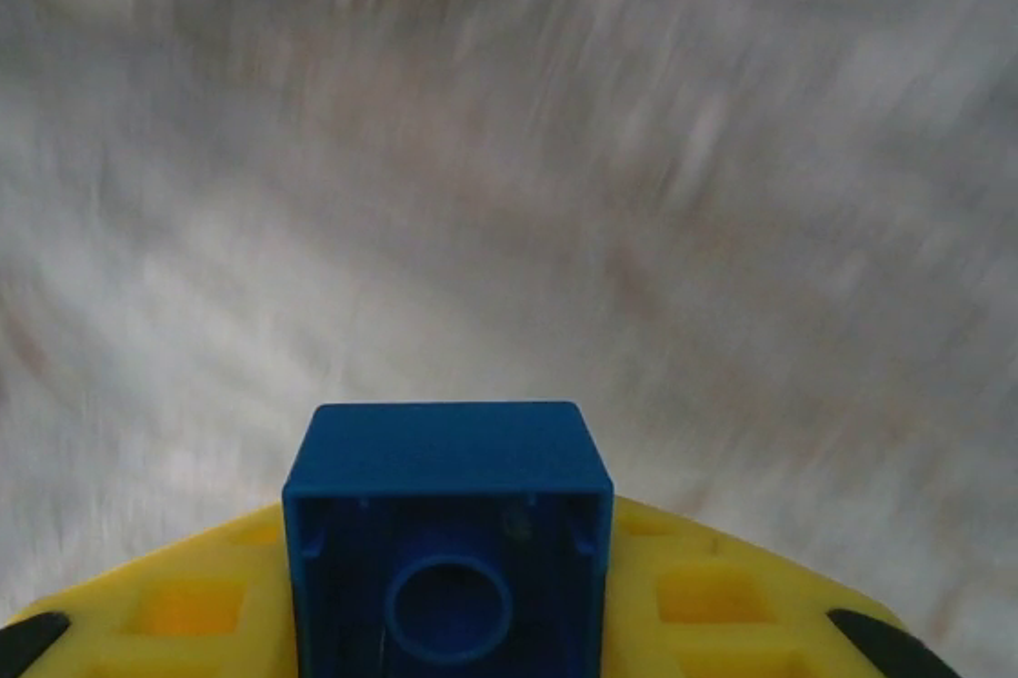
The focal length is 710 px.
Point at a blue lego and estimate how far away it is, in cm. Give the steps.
Position in the image: (449, 524)
Opposite edges: (288, 551), (608, 551)
Size in pixels = 608 - 288 = 320 px
Real size ≈ 3.1 cm
Depth = focal length * real size / size in pixels = 710 * 3.1 / 320 = 6.9 cm
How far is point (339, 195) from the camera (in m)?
0.145
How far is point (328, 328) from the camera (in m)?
0.146
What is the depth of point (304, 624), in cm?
6.6
